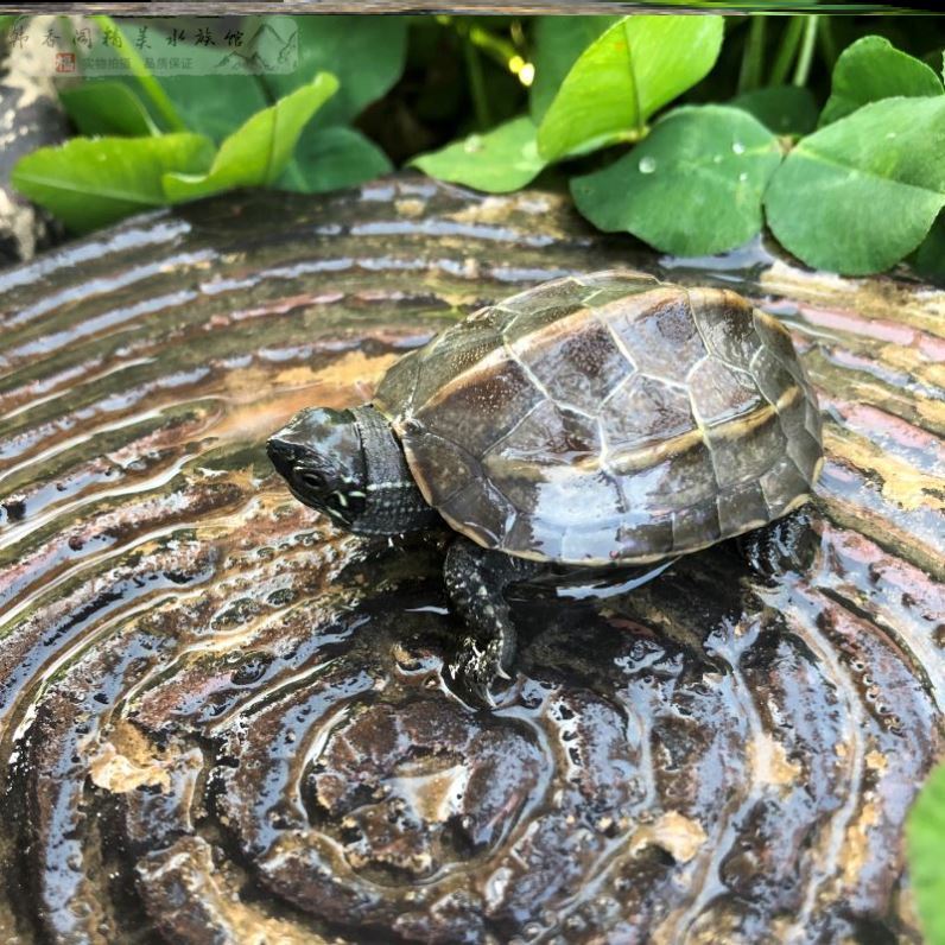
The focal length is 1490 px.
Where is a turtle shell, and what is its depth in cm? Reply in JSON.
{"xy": [609, 422], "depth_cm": 20.0}
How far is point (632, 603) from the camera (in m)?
0.204
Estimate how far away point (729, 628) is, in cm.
20.0
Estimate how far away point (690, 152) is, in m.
0.251
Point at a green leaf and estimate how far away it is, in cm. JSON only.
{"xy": [687, 182], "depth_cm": 24.8}
